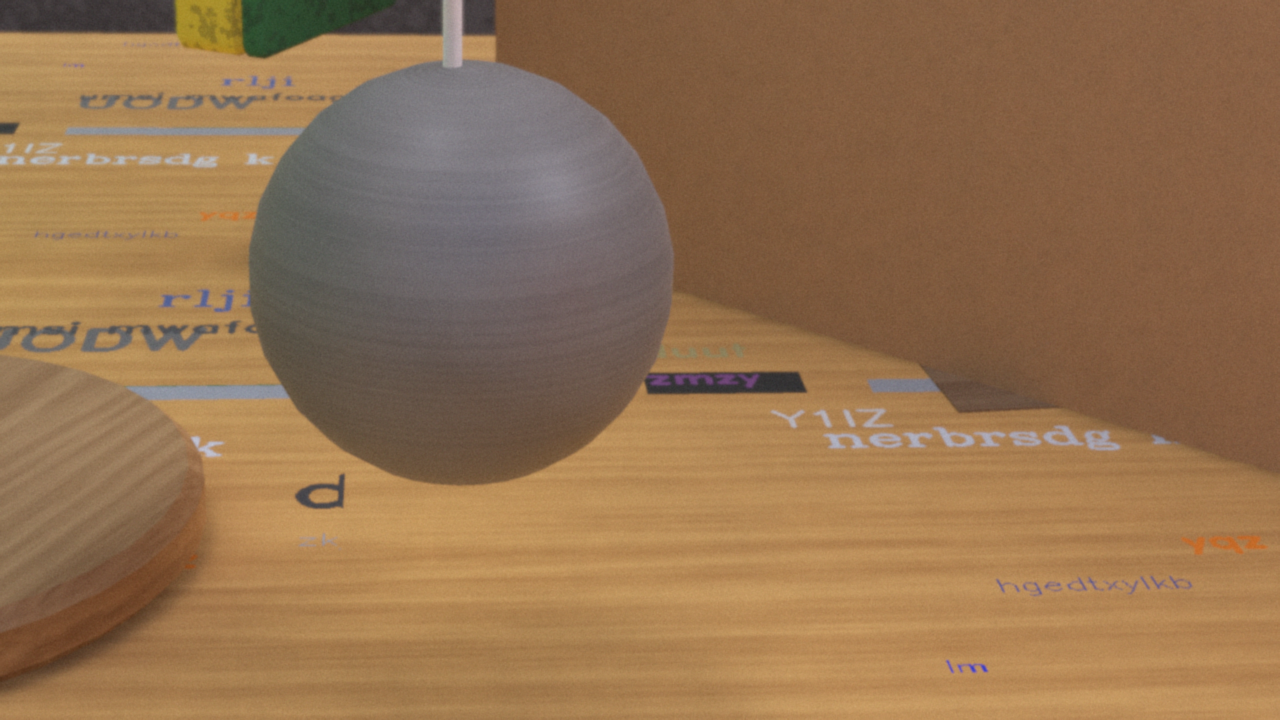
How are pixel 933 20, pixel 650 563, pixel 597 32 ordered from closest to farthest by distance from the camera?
pixel 650 563 → pixel 933 20 → pixel 597 32

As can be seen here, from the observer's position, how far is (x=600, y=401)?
0.336 metres

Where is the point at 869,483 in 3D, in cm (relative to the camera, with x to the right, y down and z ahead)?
(4.8, 2.6, 46.3)

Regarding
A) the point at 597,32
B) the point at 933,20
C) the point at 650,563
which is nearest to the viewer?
the point at 650,563

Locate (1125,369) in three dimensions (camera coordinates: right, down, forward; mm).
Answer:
(107, 2, 490)

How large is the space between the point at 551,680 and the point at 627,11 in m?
0.219

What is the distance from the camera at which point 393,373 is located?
323mm

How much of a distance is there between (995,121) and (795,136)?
0.055m

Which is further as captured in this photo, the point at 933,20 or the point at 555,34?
the point at 555,34

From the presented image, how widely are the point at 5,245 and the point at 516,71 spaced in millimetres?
284

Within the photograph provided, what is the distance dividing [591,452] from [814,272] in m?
0.092

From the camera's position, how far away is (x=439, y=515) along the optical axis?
44.3 cm

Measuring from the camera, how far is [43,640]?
37.8 cm

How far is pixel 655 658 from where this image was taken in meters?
0.392

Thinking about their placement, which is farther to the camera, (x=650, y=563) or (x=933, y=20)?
(x=933, y=20)

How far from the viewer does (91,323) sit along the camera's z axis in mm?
534

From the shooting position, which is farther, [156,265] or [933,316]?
[156,265]

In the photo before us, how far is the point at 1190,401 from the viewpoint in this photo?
0.482m

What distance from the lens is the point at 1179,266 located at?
47.4 cm

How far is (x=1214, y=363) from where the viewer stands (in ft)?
1.560

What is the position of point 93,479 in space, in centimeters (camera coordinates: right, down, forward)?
(-10.3, 2.3, 42.1)

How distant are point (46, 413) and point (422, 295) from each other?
159 millimetres

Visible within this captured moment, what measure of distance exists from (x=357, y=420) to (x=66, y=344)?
211mm
